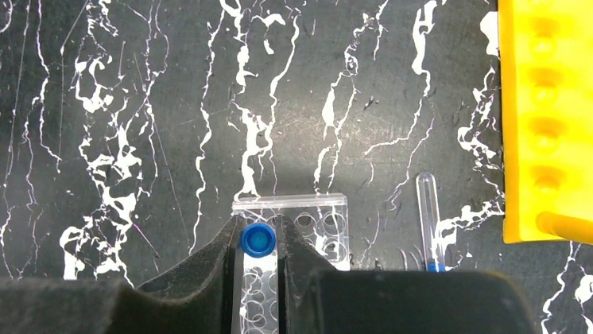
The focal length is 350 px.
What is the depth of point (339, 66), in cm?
25.1
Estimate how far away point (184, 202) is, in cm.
26.5
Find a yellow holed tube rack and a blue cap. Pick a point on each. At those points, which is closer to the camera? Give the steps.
Yellow holed tube rack: pixel (559, 176), depth ≈ 23.0 cm
Blue cap: pixel (257, 238), depth ≈ 12.8 cm
Compare the depths: 12.8 < 23.0
Closer to the camera: blue cap
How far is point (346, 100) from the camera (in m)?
0.252
